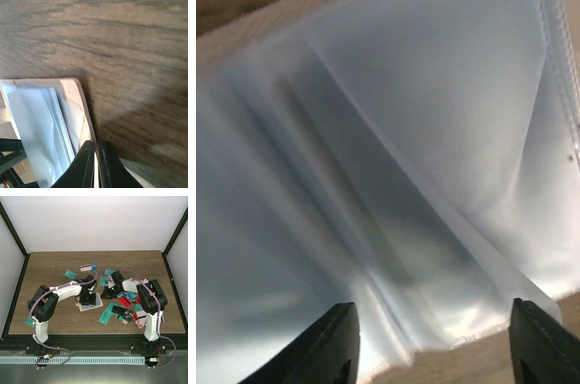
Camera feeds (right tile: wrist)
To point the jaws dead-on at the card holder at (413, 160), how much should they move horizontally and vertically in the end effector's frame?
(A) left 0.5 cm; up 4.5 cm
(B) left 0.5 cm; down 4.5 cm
(A) left 0.5 cm; up 4.5 cm

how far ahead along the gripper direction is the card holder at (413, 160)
0.6 cm.

